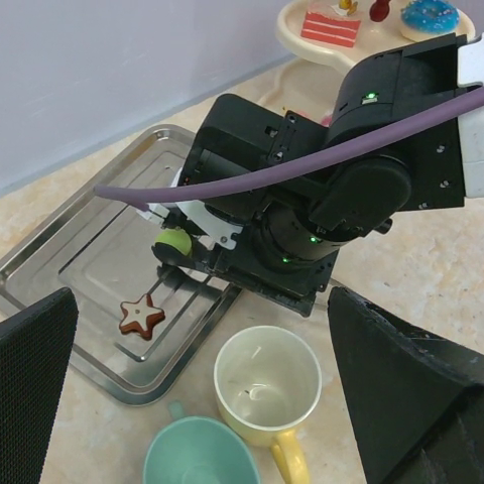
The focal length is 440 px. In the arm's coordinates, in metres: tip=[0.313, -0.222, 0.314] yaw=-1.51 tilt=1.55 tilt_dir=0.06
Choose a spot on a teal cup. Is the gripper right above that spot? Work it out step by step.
Teal cup: at (199, 454)
Spot straight below the gripper: (222, 470)
Offset right in the image ≈ -0.018 m
Offset up in the image ≈ 0.013 m
Image right, in the arm's axes = (cos(yaw), sin(yaw)) = (cos(-1.51), sin(-1.51)) = (0.061, -0.998)
Image up, in the arm's axes = (-sin(yaw), cos(yaw)) = (0.998, 0.061)
Move = offset right × image right + offset up × image up = -0.018 × (0.061, -0.998) + 0.013 × (0.998, 0.061) = (0.012, 0.019) m
Target = tip + move = (0.313, -0.222) + (0.012, 0.019) = (0.325, -0.203) m
Length of the move = √(0.012² + 0.019²) = 0.022 m
Lined up (within 0.02 m)? 0.022 ≥ 0.02, so no
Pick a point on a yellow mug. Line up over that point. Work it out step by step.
Yellow mug: at (267, 373)
Spot straight below the gripper: (222, 470)
Offset right in the image ≈ 0.044 m
Offset up in the image ≈ 0.076 m
Image right, in the arm's axes = (cos(yaw), sin(yaw)) = (cos(-1.51), sin(-1.51)) = (0.061, -0.998)
Image up, in the arm's axes = (-sin(yaw), cos(yaw)) = (0.998, 0.061)
Move = offset right × image right + offset up × image up = 0.044 × (0.061, -0.998) + 0.076 × (0.998, 0.061) = (0.079, -0.039) m
Target = tip + move = (0.313, -0.222) + (0.079, -0.039) = (0.392, -0.261) m
Length of the move = √(0.079² + (-0.039)²) = 0.088 m
Lined up before the move (within 0.02 m)? 0.088 ≥ 0.02, so no
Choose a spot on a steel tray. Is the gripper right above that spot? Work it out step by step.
Steel tray: at (83, 252)
Spot straight below the gripper: (222, 470)
Offset right in the image ≈ -0.160 m
Offset up in the image ≈ 0.245 m
Image right, in the arm's axes = (cos(yaw), sin(yaw)) = (cos(-1.51), sin(-1.51)) = (0.061, -0.998)
Image up, in the arm's axes = (-sin(yaw), cos(yaw)) = (0.998, 0.061)
Move = offset right × image right + offset up × image up = -0.160 × (0.061, -0.998) + 0.245 × (0.998, 0.061) = (0.235, 0.175) m
Target = tip + move = (0.313, -0.222) + (0.235, 0.175) = (0.548, -0.047) m
Length of the move = √(0.235² + 0.175²) = 0.293 m
Lined up (within 0.02 m)? 0.293 ≥ 0.02, so no
